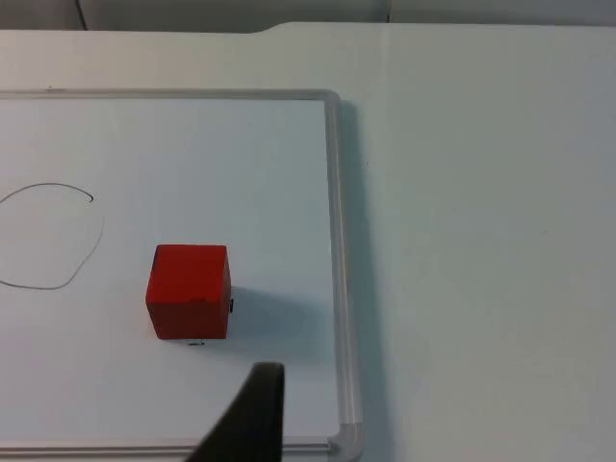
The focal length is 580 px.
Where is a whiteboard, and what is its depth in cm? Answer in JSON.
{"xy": [176, 168], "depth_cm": 54.6}
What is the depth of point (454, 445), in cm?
38.3
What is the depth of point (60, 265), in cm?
47.1
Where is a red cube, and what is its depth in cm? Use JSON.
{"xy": [189, 288], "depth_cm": 39.1}
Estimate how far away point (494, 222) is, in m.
0.511
